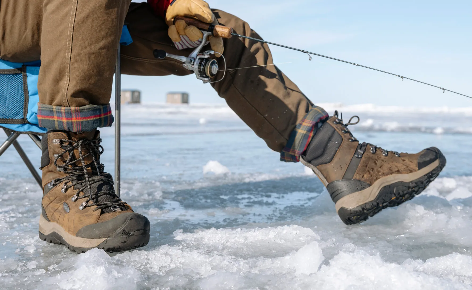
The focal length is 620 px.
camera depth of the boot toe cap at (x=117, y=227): 132 cm
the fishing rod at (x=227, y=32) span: 81 cm
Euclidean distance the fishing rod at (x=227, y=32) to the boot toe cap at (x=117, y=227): 57 cm
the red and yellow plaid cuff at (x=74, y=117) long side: 16 cm
